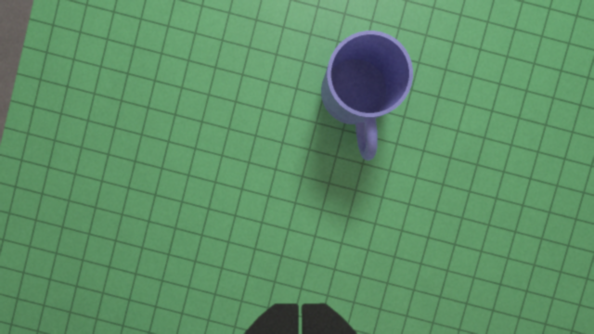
The mug near (367,83): less than 20 cm from camera? True or false?
False
Not the pixel distance, the real one: how far is the mug near (367,83) from point (545,153)? A rough figure will do. Reply in plain English.
They're about 20 cm apart.
What depth would a depth sensor at the camera report for point (237,20)? A rough figure will do. Reply in plain English.
The camera is 40 cm from point (237,20).
What's the depth of point (180,6) in this frame? A rough figure will do. Reply in plain English.
40 cm from the camera.
What is the distance between the camera and point (122,107)? A rough figure will do. Reply in plain English.
Looks like 41 cm.
Please report the distance between the lens and point (399,176). A rough figure will do. Reply in plain English.
41 cm, roughly.
what is distance of point (125,122) to the camera
A rough figure will do. Reply in plain English.
I'd say 41 cm.
